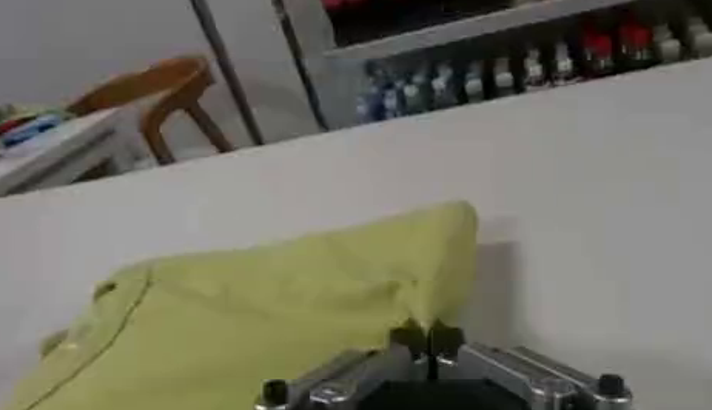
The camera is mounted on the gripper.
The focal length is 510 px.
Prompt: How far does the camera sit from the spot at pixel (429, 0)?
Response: 116.9 centimetres

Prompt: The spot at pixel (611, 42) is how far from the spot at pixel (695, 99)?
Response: 84.7 centimetres

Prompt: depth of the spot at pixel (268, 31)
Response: 191.4 centimetres

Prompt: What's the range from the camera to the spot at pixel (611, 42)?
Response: 109.5 centimetres

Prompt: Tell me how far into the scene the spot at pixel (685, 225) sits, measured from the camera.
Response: 24.9 centimetres

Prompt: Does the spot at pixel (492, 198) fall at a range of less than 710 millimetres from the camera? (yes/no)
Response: yes

